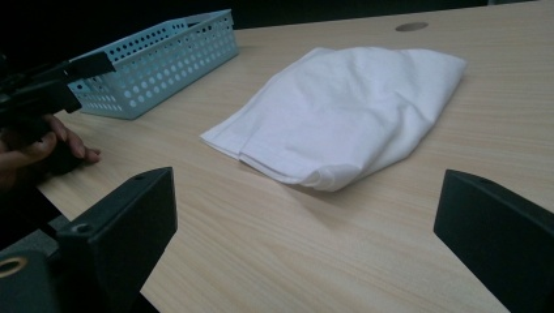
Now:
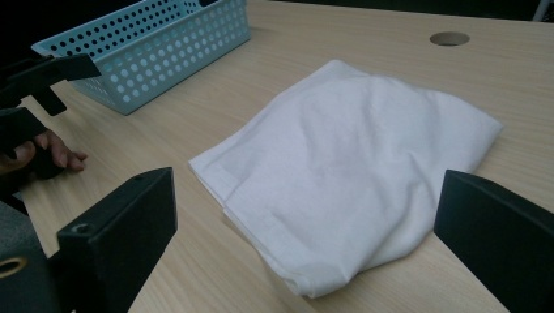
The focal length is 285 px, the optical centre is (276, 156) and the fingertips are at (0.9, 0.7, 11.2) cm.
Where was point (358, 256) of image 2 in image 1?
[367, 152]
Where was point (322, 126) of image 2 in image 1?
[316, 83]
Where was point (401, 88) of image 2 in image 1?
[378, 50]
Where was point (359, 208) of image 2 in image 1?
[360, 125]
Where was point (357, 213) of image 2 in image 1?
[359, 129]
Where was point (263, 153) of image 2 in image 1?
[268, 111]
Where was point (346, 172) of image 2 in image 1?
[344, 107]
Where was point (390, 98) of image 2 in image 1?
[370, 58]
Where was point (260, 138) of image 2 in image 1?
[264, 103]
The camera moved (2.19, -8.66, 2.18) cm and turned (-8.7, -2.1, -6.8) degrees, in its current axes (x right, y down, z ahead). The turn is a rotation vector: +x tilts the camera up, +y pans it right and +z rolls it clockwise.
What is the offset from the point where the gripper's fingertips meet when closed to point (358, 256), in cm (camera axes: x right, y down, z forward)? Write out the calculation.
Same point in image 1: (367, 152)
Lens distortion: small
Without the rotation = (367, 152) rotated by (8.7, 2.1, 6.8) degrees = (382, 120)
Parallax in y = 120 − 256 = -136 px
Pixels from centre = 120 − 156 = -36 px
Depth = (focal length × move down − pixels from centre × move ahead) / parallax = (285 × (-8.66) − (-36) × 2.18) / (-136) = (-2468.1 − (-78.48)) / (-136) = -2389.62 / (-136) = 17.6 cm
Right of the camera = (x − centre x) × depth / focal length = (358 − 276) × 17.6 / 285 = 5.1 cm
Down from the camera = (y − centre y) × depth / focal length = (256 − 156) × 17.6 / 285 = 6.2 cm
Offset = (right, down, depth) − fingertips = (5.1, 6.2, 17.6) − (0.9, 0.7, 11.2) = (4.2, 5.5, 6.4) cm
Would the fingertips close on that exact spot? no
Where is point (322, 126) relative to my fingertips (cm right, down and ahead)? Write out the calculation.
Same point in image 1: (316, 83)
Lens distortion: small
Without the rotation = (316, 83) rotated by (8.7, 2.1, 6.8) degrees = (341, 40)
Parallax in y = 40 − 126 = -86 px
Pixels from centre = 40 − 156 = -116 px
Depth = (focal length × move down − pixels from centre × move ahead) / parallax = (285 × (-8.66) − (-116) × 2.18) / (-86) = (-2468.1 − (-252.88)) / (-86) = -2215.22 / (-86) = 25.8 cm
Right of the camera = (x − centre x) × depth / focal length = (322 − 276) × 25.8 / 285 = 4.2 cm
Down from the camera = (y − centre y) × depth / focal length = (126 − 156) × 25.8 / 285 = -2.7 cm
Offset = (right, down, depth) − fingertips = (4.2, -2.7, 25.8) − (0.9, 0.7, 11.2) = (3.3, -3.4, 14.6) cm
Would the fingertips close on that exact spot? no
